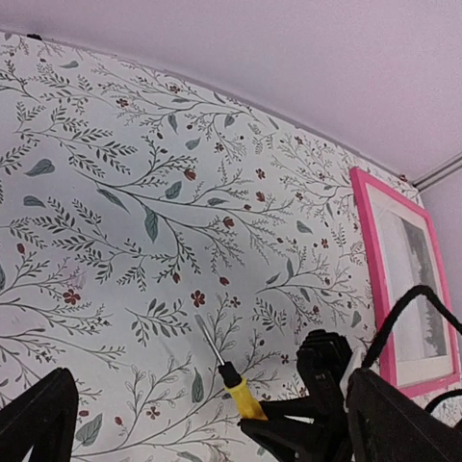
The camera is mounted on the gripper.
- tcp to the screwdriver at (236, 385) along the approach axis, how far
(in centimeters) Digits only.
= 10.8
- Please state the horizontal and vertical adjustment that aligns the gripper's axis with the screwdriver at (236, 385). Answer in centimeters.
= right by 2.0; down by 14.1
